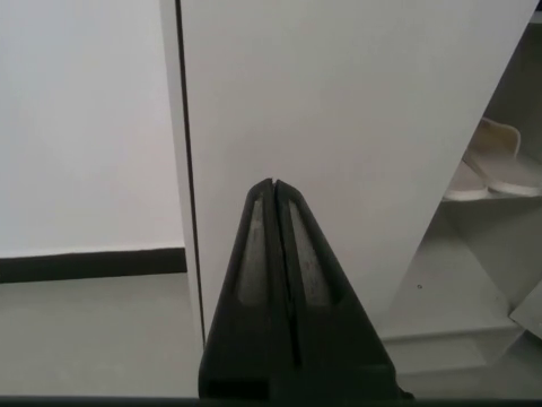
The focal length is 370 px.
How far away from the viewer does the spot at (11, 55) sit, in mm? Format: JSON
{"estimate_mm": 452}

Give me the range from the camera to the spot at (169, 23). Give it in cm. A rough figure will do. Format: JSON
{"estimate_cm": 20}

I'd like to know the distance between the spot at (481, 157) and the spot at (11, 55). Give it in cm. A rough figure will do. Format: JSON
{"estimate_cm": 62}

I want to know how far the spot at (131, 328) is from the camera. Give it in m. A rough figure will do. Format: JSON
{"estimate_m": 0.65}

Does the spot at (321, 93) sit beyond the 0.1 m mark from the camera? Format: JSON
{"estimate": true}

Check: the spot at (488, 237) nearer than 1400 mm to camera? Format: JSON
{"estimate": true}

